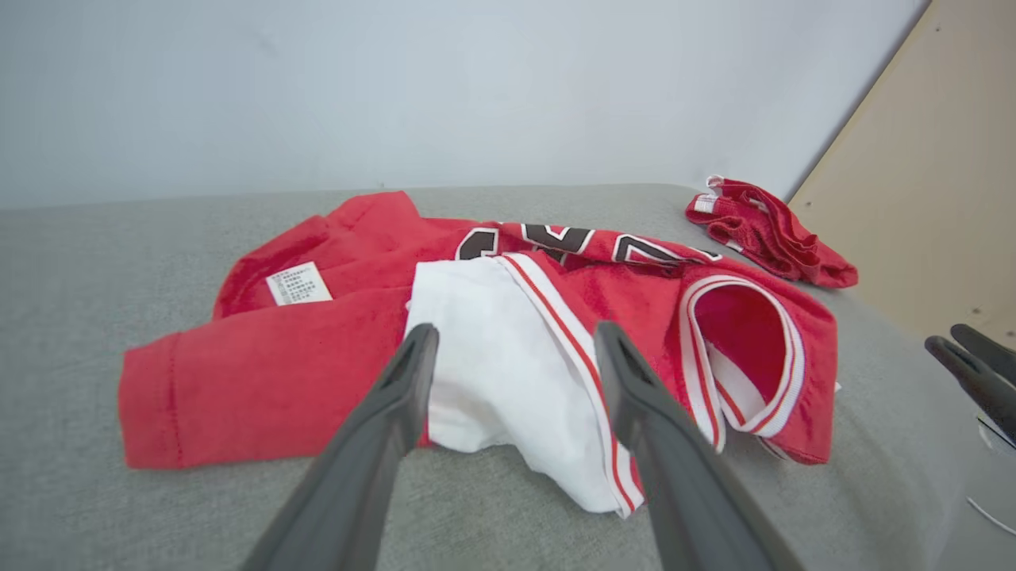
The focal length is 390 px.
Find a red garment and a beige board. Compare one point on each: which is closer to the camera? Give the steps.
Red garment: pixel (749, 220), depth ≈ 43.7 cm
Beige board: pixel (905, 199), depth ≈ 101.6 cm
Compare the depths: 43.7 < 101.6
Answer: red garment
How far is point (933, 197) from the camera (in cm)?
96.2
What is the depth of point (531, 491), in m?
0.181
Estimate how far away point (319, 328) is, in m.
0.187
